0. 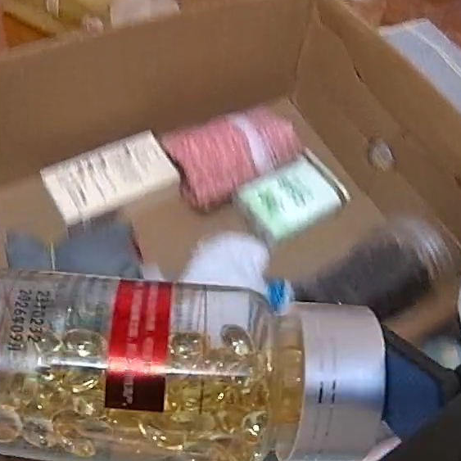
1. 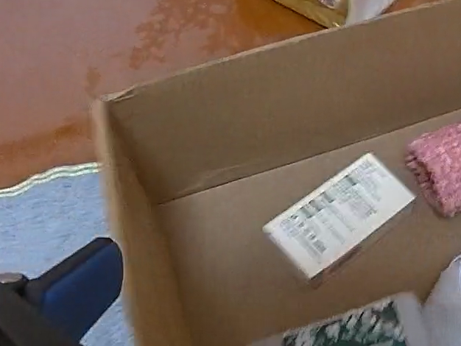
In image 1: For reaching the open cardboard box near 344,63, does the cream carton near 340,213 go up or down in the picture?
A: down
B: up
B
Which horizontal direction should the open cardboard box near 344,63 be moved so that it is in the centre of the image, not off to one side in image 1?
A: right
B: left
B
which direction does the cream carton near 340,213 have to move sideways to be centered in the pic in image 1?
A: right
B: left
B
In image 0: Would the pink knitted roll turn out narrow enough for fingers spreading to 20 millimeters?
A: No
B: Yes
A
